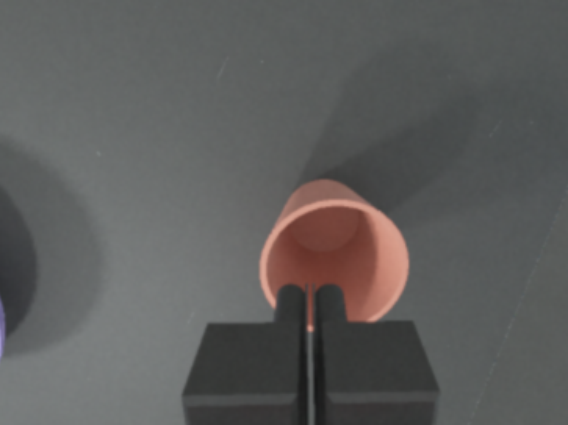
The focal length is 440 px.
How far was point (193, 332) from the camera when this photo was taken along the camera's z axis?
338 mm

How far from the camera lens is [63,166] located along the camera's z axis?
0.30 meters

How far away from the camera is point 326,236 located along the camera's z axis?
30.7cm

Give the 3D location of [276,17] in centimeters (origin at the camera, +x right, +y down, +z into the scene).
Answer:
(-0.3, -11.5, 26.7)

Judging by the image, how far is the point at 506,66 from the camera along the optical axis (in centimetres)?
27.2

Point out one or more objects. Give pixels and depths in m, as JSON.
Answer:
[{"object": "cup", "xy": [335, 250], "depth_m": 0.309}]

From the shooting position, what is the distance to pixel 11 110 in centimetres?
28.7

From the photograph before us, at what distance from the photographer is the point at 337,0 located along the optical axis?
263 mm

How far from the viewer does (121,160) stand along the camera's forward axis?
0.30 meters

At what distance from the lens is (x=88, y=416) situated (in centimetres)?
36.5

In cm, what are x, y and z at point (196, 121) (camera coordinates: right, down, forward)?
(-5.4, -5.7, 28.7)
